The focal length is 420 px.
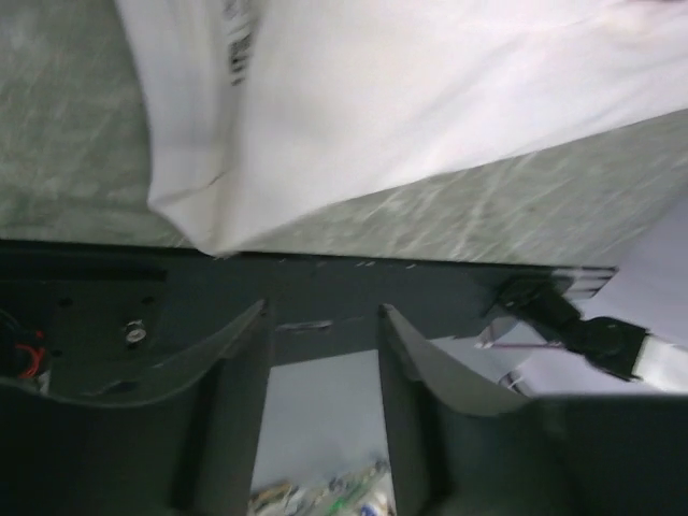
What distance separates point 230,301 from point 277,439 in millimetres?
284

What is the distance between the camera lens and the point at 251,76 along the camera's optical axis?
0.193 m

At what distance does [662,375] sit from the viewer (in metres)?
0.468

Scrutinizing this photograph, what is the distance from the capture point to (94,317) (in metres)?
0.228

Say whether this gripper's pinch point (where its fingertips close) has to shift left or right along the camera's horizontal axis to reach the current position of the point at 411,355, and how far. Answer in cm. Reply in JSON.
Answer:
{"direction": "right", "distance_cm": 2.2}

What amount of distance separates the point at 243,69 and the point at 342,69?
0.052 m

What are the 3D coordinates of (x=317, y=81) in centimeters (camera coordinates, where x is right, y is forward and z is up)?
(-1.3, 21.1, 9.0)

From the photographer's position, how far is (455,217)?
364 millimetres

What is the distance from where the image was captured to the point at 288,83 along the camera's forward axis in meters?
0.204

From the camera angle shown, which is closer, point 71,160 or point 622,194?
point 71,160

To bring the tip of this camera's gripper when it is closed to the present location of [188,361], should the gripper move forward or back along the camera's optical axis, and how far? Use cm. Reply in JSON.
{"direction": "back", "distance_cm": 5.9}

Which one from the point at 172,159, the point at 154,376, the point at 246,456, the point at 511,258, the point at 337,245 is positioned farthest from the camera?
the point at 511,258

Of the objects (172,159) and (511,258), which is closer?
(172,159)

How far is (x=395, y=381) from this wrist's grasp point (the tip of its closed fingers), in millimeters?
48

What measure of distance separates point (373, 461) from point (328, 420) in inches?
14.04

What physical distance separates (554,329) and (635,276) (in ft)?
1.100

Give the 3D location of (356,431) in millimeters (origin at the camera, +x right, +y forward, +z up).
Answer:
(21, 641, -261)

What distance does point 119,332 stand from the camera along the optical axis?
0.806 ft

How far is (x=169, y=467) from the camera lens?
6.4 centimetres

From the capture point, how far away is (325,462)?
671 millimetres

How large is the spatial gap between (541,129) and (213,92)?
266 millimetres

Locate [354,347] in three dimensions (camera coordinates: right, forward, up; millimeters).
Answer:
(12, 428, -88)

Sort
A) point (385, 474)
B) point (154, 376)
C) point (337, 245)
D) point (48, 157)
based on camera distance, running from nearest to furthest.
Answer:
point (154, 376) < point (48, 157) < point (337, 245) < point (385, 474)

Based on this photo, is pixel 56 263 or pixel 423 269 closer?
pixel 56 263

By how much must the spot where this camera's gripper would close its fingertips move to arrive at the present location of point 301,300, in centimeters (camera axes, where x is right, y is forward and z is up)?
(-2.6, 17.8, -1.3)

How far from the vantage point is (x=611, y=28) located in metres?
0.295

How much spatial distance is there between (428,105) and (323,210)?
3.64 inches
